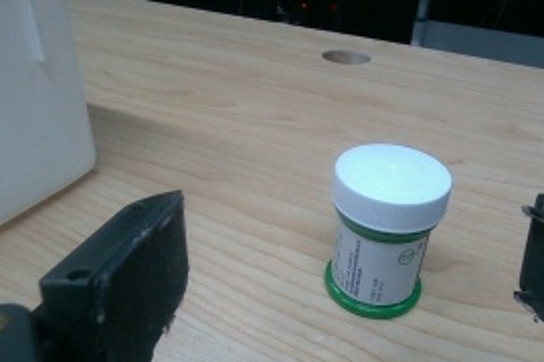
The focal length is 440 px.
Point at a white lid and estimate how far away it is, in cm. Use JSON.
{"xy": [393, 183], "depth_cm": 14.7}
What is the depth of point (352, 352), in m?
0.155
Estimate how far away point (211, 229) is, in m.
0.207
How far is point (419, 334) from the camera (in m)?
0.163
